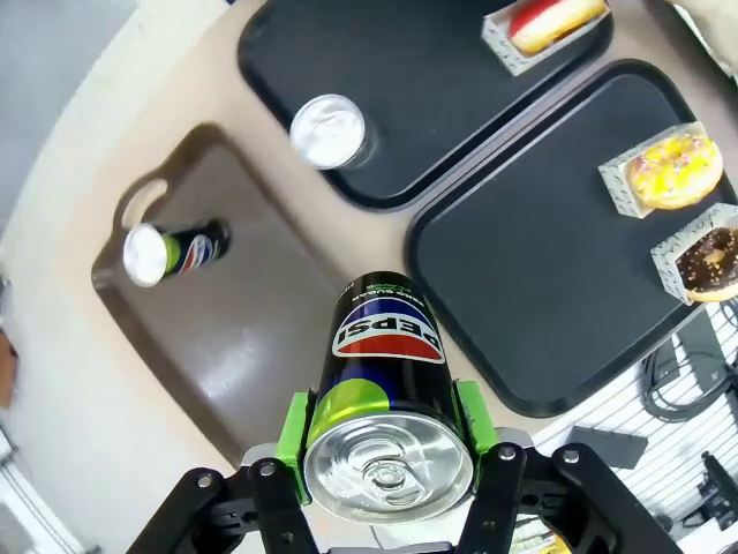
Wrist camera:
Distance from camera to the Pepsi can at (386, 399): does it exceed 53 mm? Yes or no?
Yes.

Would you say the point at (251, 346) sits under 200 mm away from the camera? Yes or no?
No.

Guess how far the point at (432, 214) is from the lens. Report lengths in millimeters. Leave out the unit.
394

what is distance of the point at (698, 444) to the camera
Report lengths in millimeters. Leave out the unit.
539

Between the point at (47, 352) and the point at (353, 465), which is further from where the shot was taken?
point at (47, 352)

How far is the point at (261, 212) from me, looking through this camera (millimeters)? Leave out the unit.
425

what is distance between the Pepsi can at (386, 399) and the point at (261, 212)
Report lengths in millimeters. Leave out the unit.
348

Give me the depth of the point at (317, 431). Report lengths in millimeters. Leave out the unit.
118

